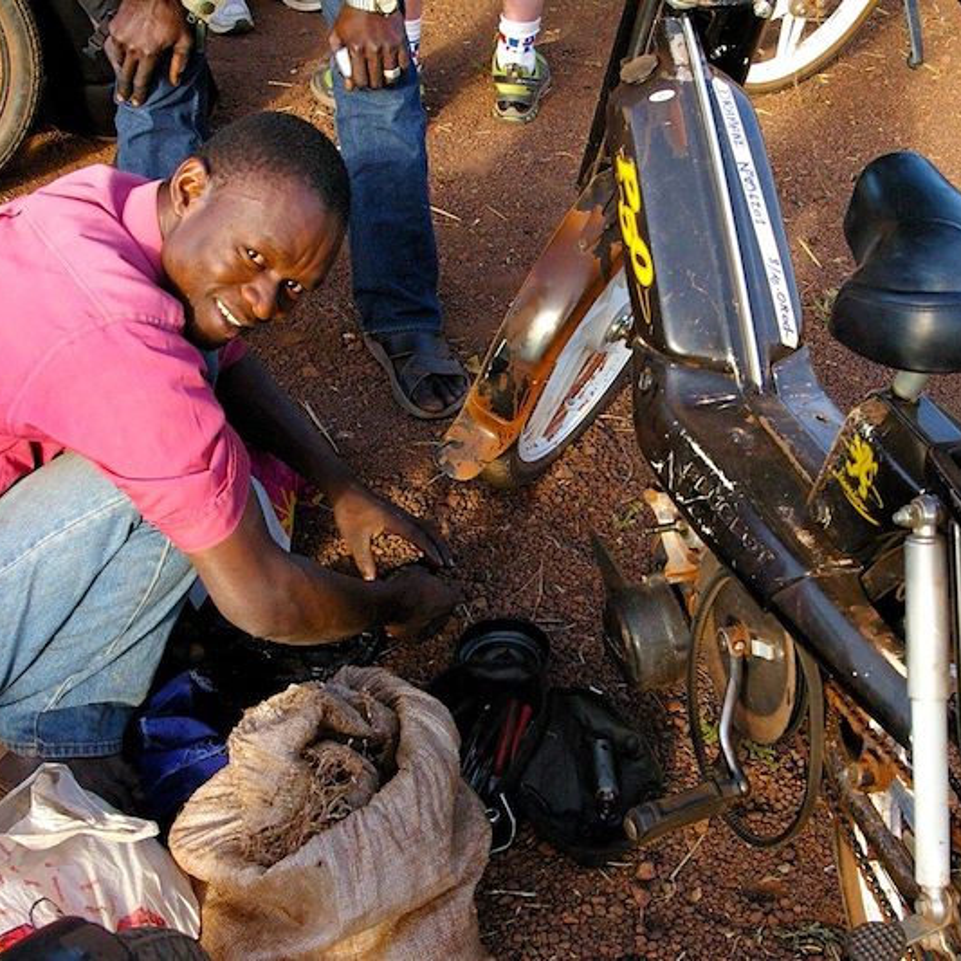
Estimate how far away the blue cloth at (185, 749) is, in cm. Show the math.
Edge pixels: (171, 678), (171, 823)
Physical size ≈ 27.5 cm
Size in pixels = 823 - 678 = 145 px
Focal length ≈ 1260 px
Depth = focal length × physical size / size in pixels = 1260 × 27.5 / 145 = 239.0 cm
